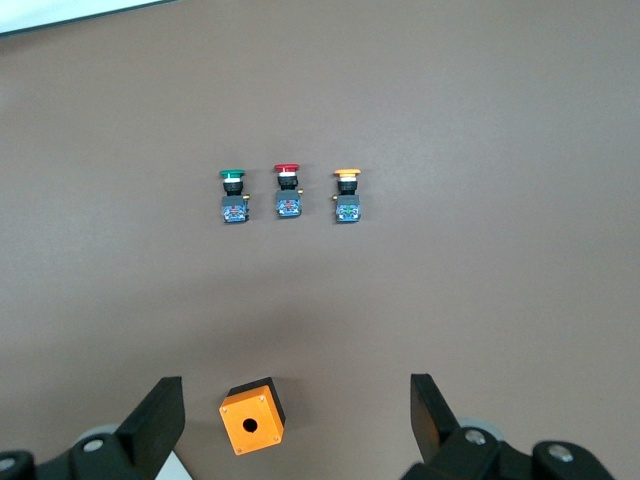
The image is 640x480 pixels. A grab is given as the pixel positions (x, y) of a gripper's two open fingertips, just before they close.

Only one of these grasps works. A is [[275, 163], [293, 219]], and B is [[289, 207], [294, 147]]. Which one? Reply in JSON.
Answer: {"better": "A", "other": "finger_hits_object"}

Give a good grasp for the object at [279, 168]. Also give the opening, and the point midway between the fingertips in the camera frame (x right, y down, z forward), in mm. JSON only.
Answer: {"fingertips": [[273, 190], [306, 190]], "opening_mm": 51, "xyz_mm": [-49, -77, 586]}

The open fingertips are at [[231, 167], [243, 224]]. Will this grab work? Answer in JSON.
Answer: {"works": true}

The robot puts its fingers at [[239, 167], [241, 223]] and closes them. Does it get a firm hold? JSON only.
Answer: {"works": true}

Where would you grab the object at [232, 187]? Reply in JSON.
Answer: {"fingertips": [[220, 196], [255, 195]]}

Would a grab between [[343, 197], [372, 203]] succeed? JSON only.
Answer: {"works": false, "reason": "finger_hits_object"}

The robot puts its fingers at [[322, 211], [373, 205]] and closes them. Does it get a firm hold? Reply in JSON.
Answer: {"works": true}

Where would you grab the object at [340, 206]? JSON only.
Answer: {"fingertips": [[330, 196], [364, 195]]}

